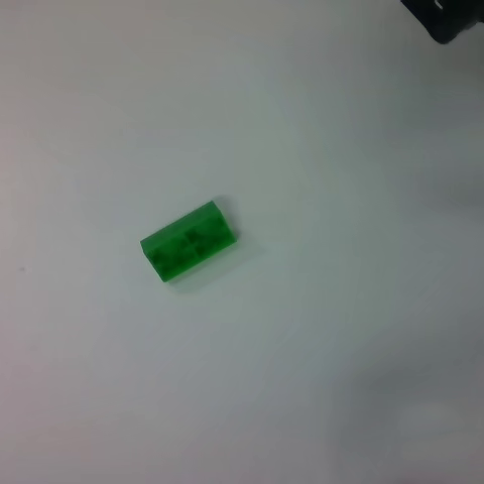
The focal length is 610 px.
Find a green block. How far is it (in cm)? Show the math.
Location: (201, 234)
Edges: (152, 262), (225, 220)
Span in pixels = √((225 − 152)² + (262 − 220)²) = 84 px
Physical span ≈ 3.0 cm
Depth = focal length × physical span ÷ span in pixels = 610 × 3.0 ÷ 84 = 21.8 cm
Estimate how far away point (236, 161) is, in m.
0.24
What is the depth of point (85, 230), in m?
0.24
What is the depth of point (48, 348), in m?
0.22
